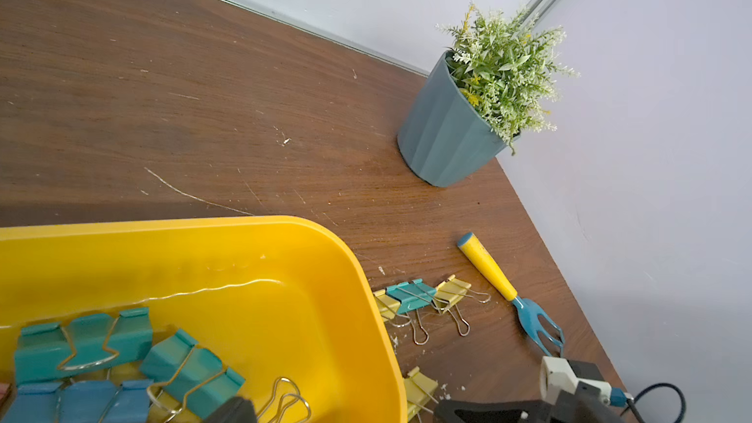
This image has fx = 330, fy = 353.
[request] Tell me the sideways offset of the yellow box located at column 260, row 282 relative to the end effector. Give it in centimeters. Use signs: + is left.
[reply] 11.5
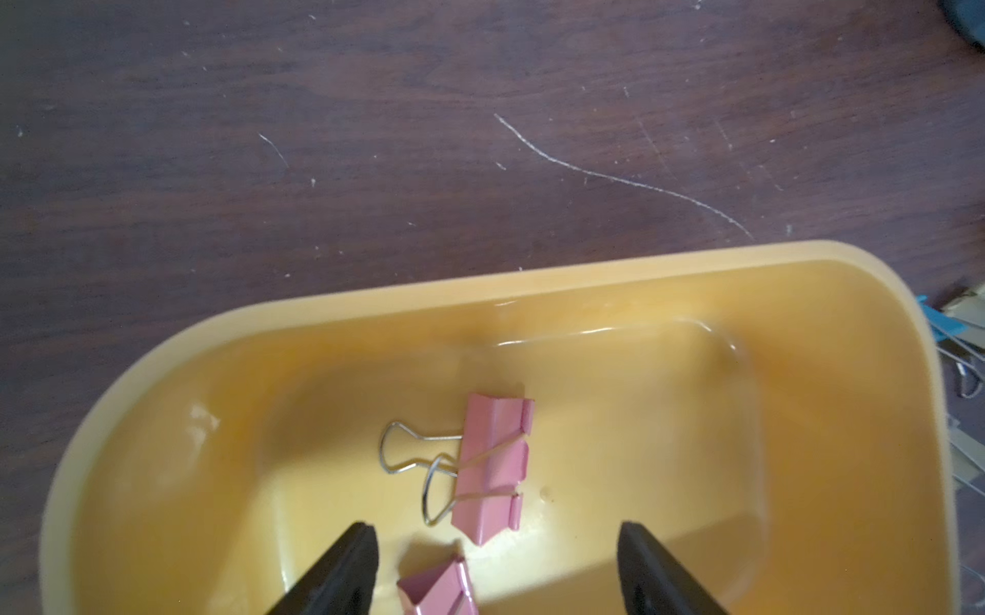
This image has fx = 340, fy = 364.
[request] Tell me the sideways offset of the pink clip located at column 436, row 592 relative to the end effector. Give it in centimeters. Positive means left.
[reply] 2.2
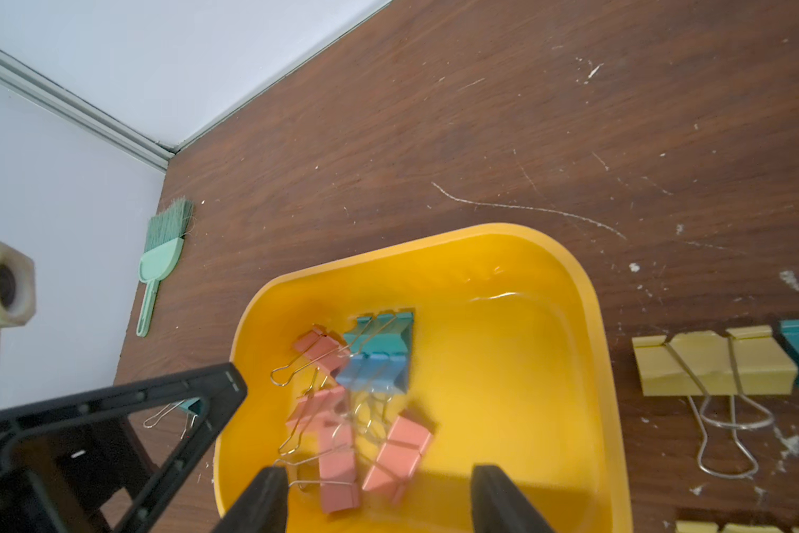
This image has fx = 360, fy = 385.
[request] Tell me the sideways offset of the pink clip located at column 409, row 439 relative to the end effector. Give it in centimeters. Positive means left.
[reply] -3.0
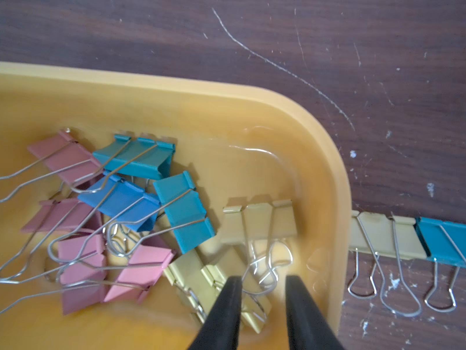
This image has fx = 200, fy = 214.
[request] Tell me the sideways offset of the teal binder clip located at column 147, row 153 relative to the end effector. Give it in centimeters. Positive means left.
[reply] 8.4
